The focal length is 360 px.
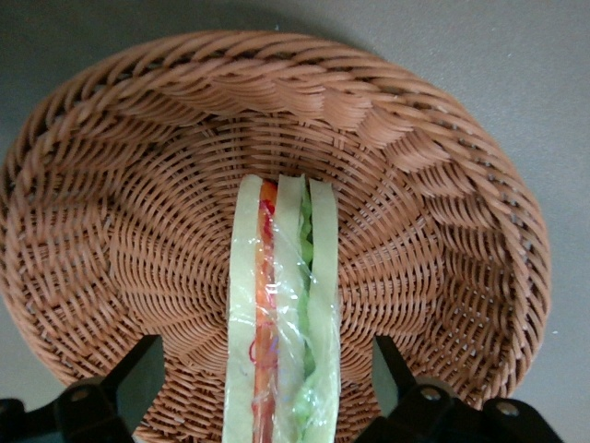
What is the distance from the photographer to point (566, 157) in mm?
189

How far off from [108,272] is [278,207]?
14.6 centimetres

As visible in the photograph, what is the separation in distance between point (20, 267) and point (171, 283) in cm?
8.1

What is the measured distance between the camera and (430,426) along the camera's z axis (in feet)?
0.295

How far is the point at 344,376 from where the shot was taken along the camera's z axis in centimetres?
26.9

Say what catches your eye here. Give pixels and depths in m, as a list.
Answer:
- reddish-brown wicker basket (139, 184): 0.206 m
- wrapped sandwich (283, 314): 0.159 m

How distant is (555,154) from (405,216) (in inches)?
3.32

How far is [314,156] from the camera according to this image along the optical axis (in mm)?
188

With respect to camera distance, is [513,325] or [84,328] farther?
[84,328]

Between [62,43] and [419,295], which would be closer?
[62,43]

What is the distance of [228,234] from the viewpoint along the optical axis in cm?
21.2

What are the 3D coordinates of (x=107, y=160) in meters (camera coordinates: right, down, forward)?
(-0.100, -0.035, 0.187)

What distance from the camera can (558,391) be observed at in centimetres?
27.7

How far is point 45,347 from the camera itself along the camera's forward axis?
0.219 metres

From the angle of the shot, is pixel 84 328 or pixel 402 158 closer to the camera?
pixel 402 158

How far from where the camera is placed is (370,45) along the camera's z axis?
169 millimetres

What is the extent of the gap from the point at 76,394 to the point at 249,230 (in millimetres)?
92

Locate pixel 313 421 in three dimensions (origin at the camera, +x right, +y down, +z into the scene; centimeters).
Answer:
(0.7, 8.2, 15.0)
